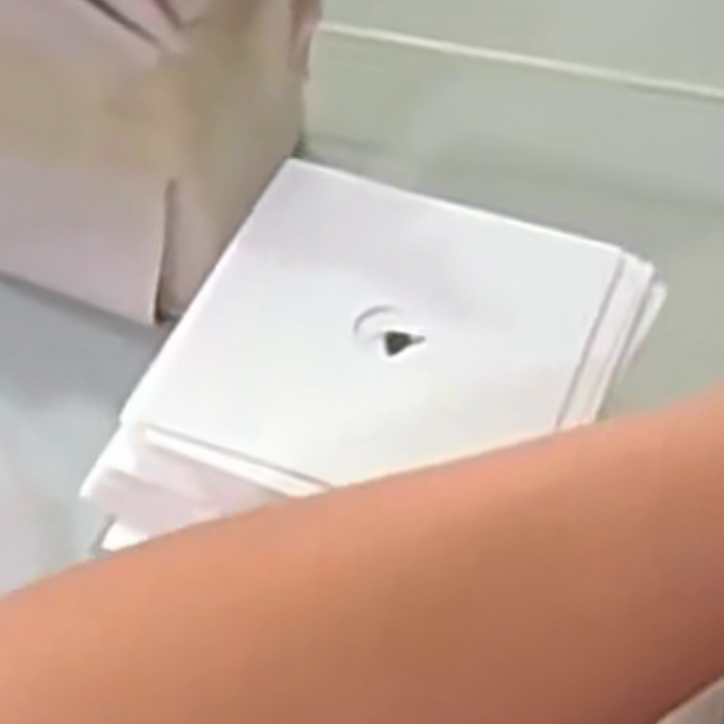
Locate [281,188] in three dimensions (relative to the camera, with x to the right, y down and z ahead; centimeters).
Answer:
(-2.2, -4.9, 42.3)

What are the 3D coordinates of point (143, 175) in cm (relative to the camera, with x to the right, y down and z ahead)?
(-6.1, -5.2, 42.1)

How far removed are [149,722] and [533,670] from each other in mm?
73

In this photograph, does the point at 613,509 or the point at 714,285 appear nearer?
the point at 613,509

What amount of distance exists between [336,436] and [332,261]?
0.171 feet

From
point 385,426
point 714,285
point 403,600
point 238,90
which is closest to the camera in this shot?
point 403,600

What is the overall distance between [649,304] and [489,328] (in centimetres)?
4.4

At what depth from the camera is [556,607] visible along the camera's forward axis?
27.2 centimetres

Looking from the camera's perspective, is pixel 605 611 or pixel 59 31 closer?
pixel 605 611

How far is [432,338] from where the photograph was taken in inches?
15.35

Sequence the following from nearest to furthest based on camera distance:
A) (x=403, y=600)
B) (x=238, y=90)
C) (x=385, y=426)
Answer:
(x=403, y=600)
(x=385, y=426)
(x=238, y=90)

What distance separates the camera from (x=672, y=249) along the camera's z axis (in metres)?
0.491

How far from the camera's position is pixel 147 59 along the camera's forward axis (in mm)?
380

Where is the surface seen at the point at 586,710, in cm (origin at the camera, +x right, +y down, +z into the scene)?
(3.9, 6.1, 27.5)

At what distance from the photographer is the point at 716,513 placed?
0.286 m

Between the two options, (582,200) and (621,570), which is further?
(582,200)

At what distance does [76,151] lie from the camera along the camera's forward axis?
0.413 m

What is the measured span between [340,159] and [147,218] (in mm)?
109

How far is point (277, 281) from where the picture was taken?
400 mm

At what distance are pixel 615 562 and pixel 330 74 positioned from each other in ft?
1.001

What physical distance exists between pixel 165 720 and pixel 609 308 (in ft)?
0.662

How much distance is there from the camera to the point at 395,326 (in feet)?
1.287

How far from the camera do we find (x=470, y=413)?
14.88 inches
